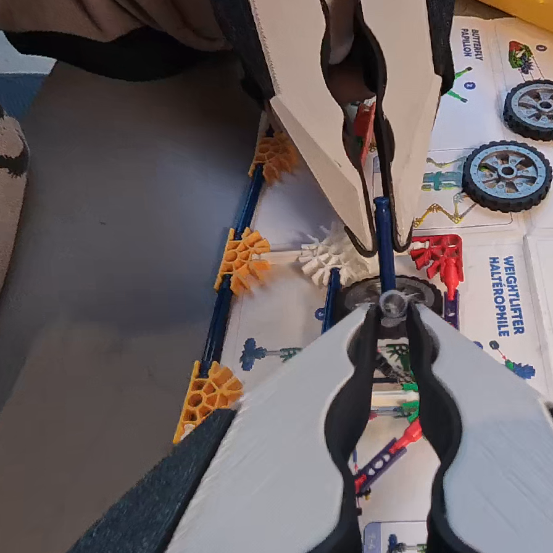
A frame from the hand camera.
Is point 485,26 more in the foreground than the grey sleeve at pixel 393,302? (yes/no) No
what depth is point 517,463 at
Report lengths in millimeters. 71mm
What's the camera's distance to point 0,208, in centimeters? 30.5cm
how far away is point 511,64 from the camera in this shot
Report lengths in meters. 0.307m
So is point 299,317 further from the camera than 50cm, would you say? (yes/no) No
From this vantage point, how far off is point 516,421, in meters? 0.080m
